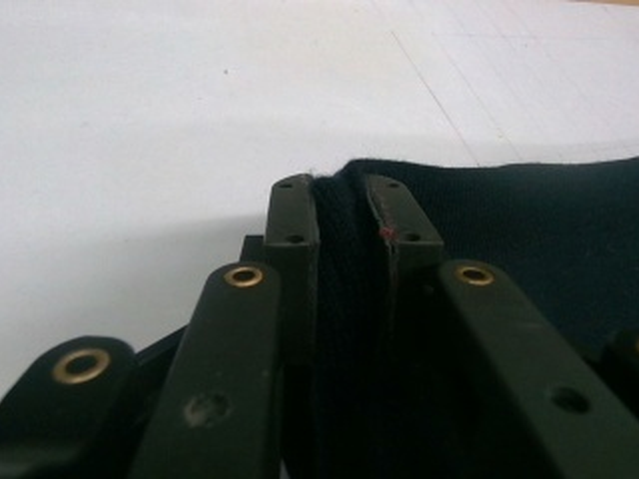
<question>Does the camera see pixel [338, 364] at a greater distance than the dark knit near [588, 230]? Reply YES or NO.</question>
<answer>NO.</answer>
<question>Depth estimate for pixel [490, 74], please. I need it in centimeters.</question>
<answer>26.6 cm.</answer>
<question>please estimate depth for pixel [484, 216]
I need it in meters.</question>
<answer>It's 0.186 m away.</answer>
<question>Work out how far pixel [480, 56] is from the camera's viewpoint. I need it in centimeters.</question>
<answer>The camera is 27.4 cm from pixel [480, 56].</answer>
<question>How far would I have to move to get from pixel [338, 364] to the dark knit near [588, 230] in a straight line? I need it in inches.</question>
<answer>roughly 6.6 in</answer>
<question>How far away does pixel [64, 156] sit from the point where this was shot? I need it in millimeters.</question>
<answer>About 150 mm from the camera.</answer>
